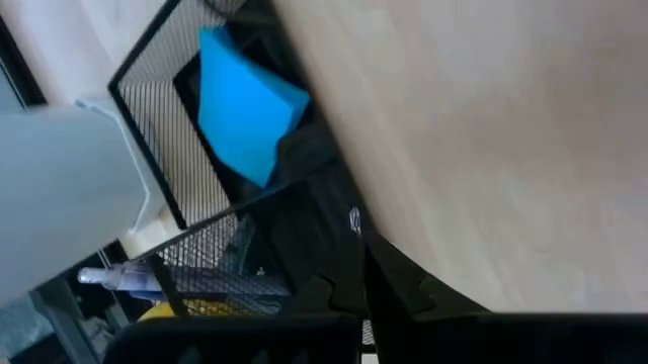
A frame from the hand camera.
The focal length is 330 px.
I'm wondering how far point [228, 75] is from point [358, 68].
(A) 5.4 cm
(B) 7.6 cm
B

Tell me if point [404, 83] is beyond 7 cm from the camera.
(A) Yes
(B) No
A

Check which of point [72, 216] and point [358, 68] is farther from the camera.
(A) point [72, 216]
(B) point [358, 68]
A

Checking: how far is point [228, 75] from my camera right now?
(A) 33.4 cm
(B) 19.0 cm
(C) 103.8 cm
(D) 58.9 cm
B

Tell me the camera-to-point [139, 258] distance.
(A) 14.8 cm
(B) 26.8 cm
A

